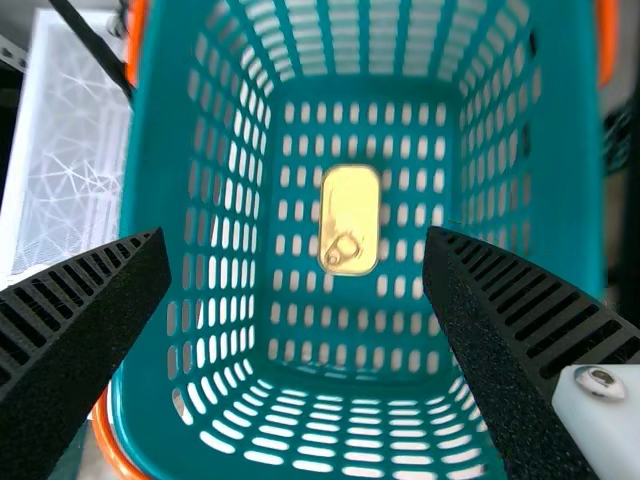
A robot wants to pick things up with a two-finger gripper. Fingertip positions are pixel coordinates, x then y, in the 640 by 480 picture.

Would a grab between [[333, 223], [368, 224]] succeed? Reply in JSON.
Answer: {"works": false, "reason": "too_narrow"}

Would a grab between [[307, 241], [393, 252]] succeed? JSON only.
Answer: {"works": true}

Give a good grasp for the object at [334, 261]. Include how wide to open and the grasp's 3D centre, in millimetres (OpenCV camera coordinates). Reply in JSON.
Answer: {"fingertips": [[312, 222], [389, 225]], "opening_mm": 77, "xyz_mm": [31, -10, 391]}

